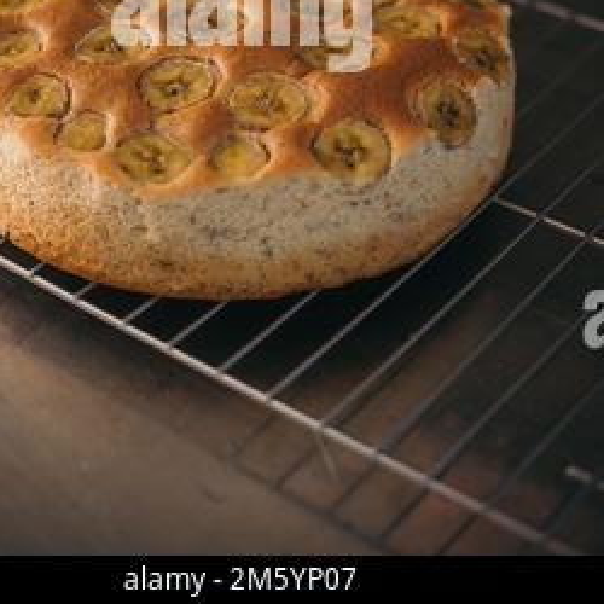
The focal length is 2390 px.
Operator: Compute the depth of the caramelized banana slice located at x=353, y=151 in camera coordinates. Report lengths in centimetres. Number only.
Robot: 92.1
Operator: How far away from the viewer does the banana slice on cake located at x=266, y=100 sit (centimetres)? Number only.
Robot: 94.0
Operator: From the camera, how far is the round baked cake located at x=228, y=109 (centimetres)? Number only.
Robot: 93.5
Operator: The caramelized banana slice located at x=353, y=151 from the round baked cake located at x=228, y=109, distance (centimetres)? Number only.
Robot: 5.3
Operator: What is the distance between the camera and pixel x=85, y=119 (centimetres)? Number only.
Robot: 93.9
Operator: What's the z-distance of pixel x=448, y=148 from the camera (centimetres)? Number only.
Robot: 93.5
